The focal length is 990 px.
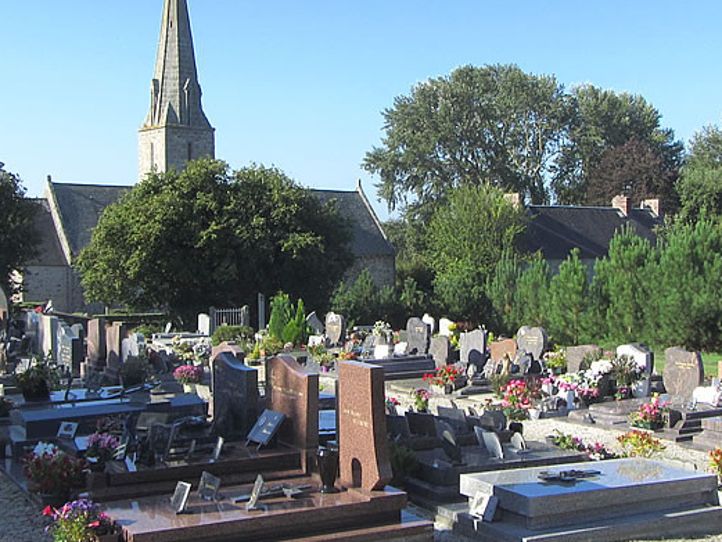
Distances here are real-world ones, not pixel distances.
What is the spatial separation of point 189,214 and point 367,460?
90.2 ft

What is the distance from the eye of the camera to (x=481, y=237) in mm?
44791

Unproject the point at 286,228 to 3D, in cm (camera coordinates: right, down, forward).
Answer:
(-271, -157, 3620)

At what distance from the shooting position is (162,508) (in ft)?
28.0

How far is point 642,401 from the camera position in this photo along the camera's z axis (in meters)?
16.4

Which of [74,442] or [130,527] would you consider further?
[74,442]

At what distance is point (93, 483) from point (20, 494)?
1.67 m

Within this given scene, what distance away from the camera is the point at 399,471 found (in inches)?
396

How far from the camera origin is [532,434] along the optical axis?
14868mm

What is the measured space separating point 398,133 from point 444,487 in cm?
5529

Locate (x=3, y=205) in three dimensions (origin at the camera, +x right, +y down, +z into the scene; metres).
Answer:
(-14.83, -2.72, 41.91)

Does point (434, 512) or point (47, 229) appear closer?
point (434, 512)

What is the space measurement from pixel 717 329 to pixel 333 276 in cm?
1465

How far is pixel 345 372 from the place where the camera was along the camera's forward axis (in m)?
9.10

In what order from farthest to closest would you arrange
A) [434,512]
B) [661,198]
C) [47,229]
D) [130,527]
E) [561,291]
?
1. [661,198]
2. [47,229]
3. [561,291]
4. [434,512]
5. [130,527]

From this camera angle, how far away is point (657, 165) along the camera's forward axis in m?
61.9

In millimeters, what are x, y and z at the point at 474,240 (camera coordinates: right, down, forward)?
(5183, -1390, 44809)

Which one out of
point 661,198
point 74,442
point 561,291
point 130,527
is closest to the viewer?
point 130,527

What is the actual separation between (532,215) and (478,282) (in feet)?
39.6

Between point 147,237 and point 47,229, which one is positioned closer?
point 147,237

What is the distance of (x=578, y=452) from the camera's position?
36.5 feet

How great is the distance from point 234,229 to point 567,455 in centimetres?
2561

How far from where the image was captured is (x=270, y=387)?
10975 millimetres
